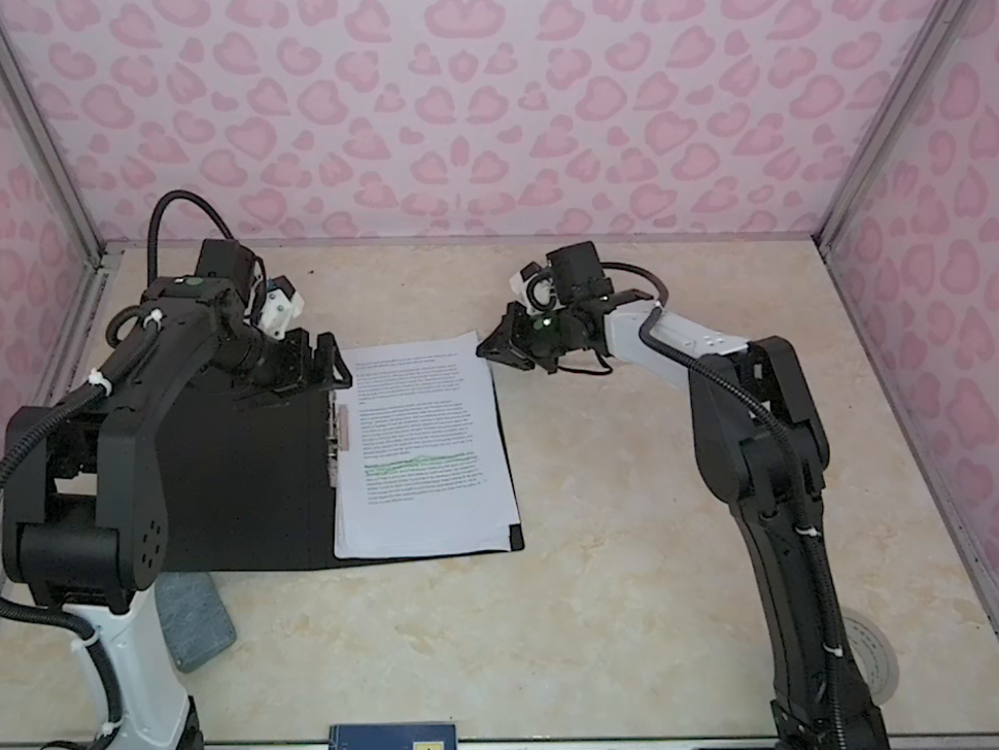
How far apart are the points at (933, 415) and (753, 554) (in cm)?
54.1
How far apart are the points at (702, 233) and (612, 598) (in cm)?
64.8
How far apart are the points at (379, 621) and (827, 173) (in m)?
0.927
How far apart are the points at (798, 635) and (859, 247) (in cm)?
76.3
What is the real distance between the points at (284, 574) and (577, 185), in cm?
70.2
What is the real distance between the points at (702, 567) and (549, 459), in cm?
21.6
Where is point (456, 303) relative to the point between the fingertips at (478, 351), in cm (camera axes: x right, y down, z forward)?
-2.6, -6.8, 8.7
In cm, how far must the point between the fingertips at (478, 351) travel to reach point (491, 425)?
11.6
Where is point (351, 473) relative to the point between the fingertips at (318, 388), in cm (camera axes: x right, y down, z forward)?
3.7, 10.9, 2.9
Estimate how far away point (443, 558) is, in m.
0.897
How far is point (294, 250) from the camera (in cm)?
123.0
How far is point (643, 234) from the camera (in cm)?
126.6
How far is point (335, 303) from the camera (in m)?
1.157
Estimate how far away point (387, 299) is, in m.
1.166
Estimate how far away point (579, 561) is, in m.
0.904
